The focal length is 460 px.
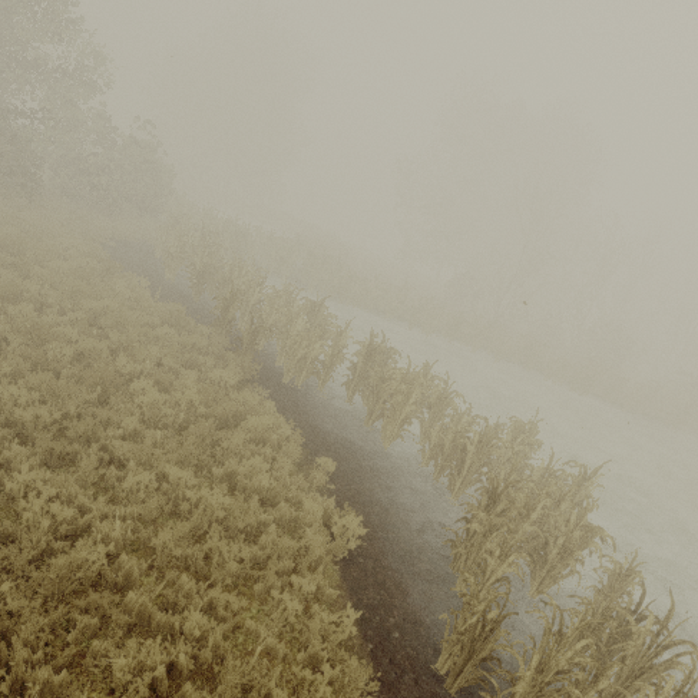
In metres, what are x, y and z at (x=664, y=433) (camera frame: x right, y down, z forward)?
(16.09, 4.37, 22.81)

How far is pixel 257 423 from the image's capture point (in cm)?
852

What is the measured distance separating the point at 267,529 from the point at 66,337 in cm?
596

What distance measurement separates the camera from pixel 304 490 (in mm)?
7959

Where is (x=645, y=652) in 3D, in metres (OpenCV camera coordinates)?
(3.59, 3.68, 5.25)

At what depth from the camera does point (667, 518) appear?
42.9 feet

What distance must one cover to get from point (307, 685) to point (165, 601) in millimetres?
1805

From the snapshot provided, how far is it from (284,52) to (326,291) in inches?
1234

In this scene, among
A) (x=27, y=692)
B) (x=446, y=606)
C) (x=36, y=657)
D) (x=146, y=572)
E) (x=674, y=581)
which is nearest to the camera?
(x=27, y=692)

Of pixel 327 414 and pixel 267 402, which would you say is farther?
pixel 327 414

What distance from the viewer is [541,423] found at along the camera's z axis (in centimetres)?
1740

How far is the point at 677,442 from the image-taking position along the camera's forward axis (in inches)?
870

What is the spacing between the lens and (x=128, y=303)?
41.1ft

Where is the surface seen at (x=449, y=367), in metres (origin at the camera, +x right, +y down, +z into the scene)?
(4.46, 0.89, 20.21)

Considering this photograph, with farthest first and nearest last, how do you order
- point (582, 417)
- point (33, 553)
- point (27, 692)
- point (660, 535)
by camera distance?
point (582, 417)
point (660, 535)
point (33, 553)
point (27, 692)

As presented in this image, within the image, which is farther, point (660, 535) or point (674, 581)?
point (660, 535)

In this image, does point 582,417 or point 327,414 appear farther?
point 582,417

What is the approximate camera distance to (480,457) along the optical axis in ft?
30.2

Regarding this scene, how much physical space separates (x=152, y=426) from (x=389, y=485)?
15.1 feet
